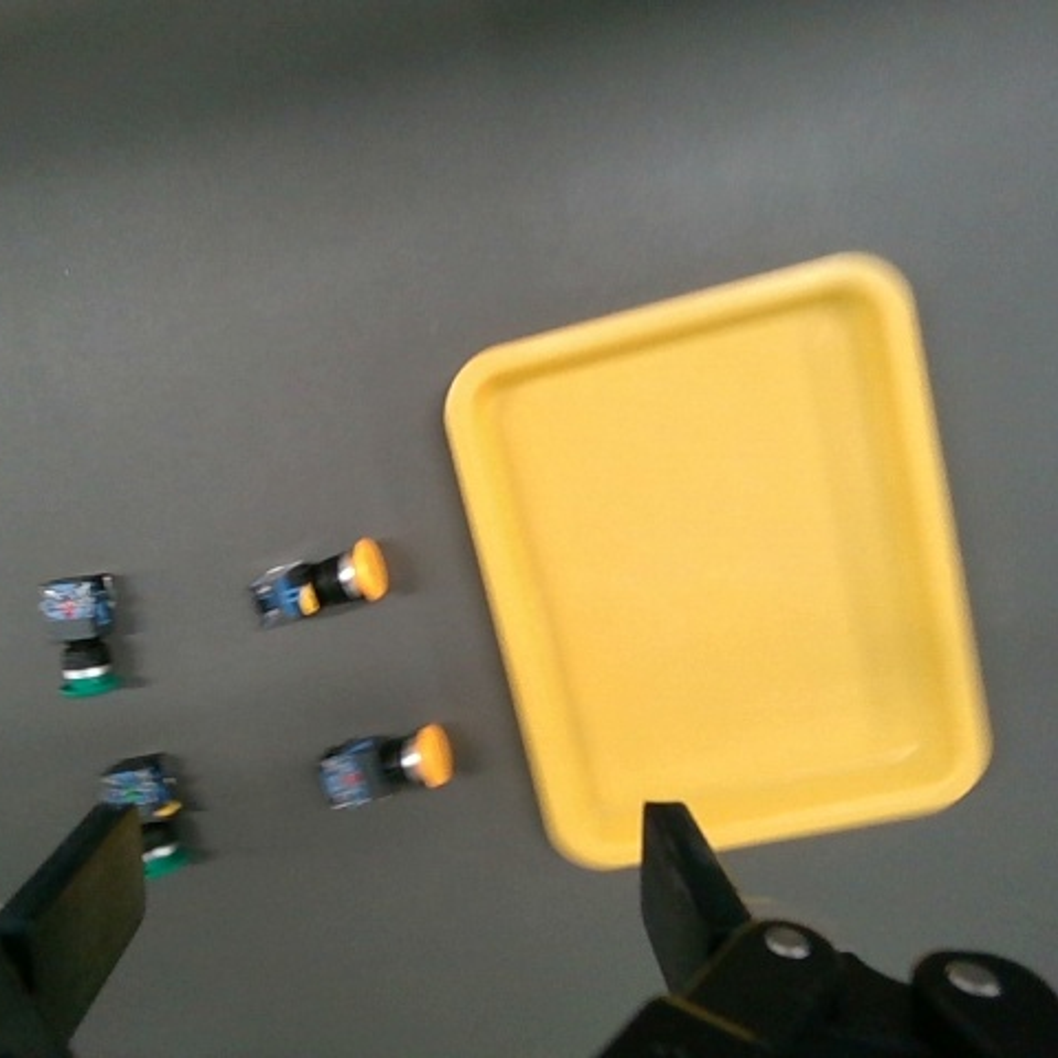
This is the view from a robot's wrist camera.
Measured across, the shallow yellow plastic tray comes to 270 millimeters.
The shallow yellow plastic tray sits 520 millimeters from the camera.
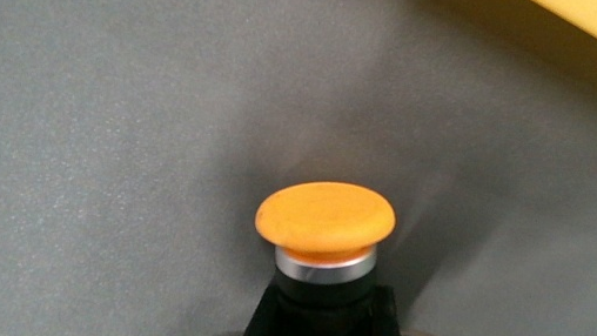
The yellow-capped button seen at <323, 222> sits 122 millimeters from the camera.
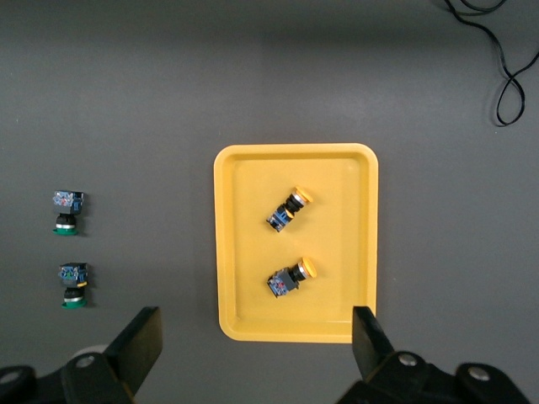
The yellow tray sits 560 millimeters from the camera.
